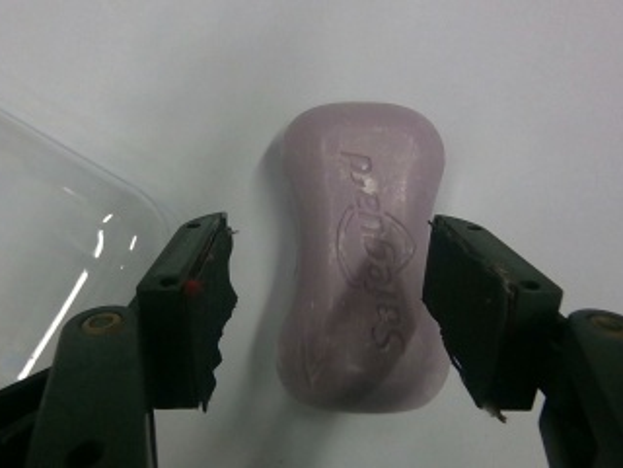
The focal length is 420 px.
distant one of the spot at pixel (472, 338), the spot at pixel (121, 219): the spot at pixel (121, 219)
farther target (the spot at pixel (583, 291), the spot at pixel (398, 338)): the spot at pixel (583, 291)
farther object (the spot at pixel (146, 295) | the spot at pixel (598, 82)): the spot at pixel (598, 82)
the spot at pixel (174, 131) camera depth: 6.0 in
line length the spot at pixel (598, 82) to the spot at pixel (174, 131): 6.2 in
